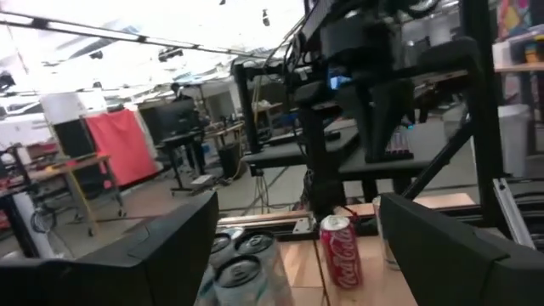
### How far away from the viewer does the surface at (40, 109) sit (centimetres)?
418.5 cm.

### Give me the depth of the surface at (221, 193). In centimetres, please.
419.4 cm.

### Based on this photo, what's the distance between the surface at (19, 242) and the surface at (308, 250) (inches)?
136.4 in.

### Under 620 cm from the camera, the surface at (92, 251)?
Yes.

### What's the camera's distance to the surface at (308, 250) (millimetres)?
662 mm.

